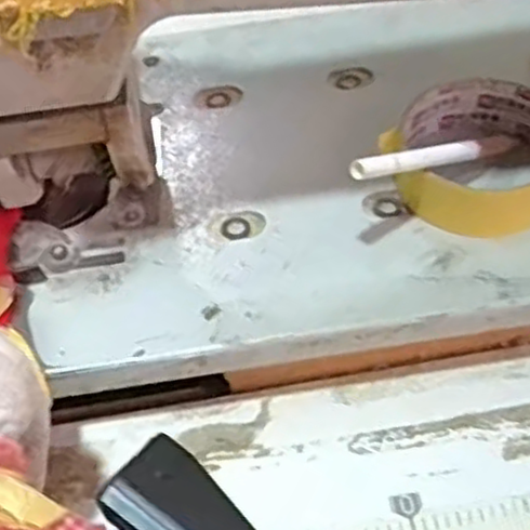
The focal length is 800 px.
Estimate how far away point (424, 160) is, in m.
0.365
